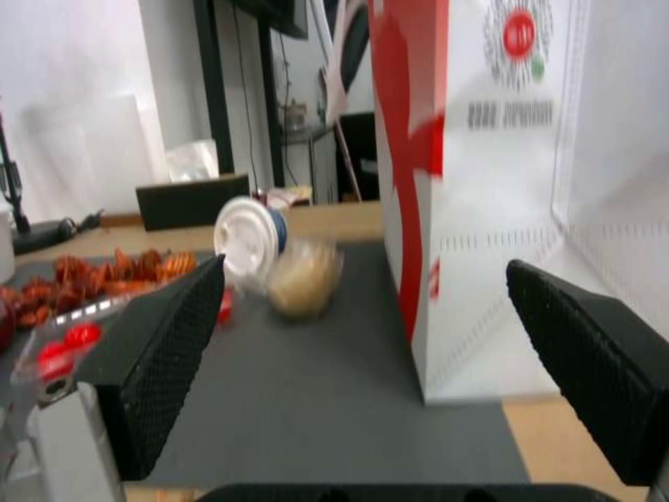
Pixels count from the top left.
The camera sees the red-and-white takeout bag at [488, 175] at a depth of 0.217 metres.
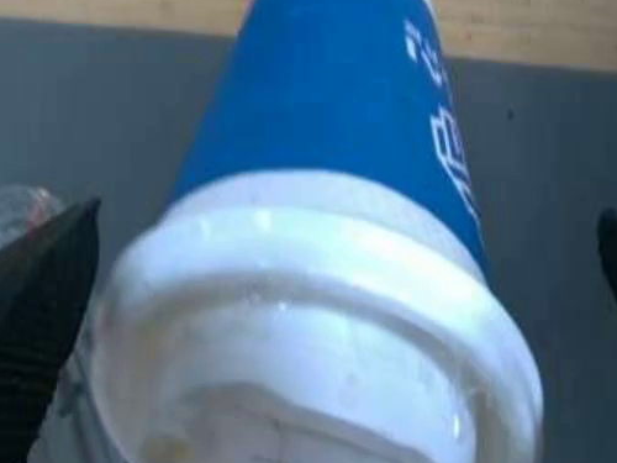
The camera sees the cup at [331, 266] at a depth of 0.098 metres.
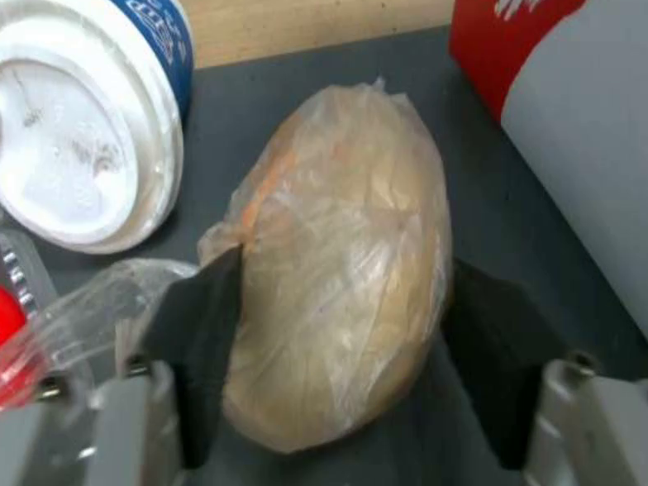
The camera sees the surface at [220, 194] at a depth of 0.206 metres.
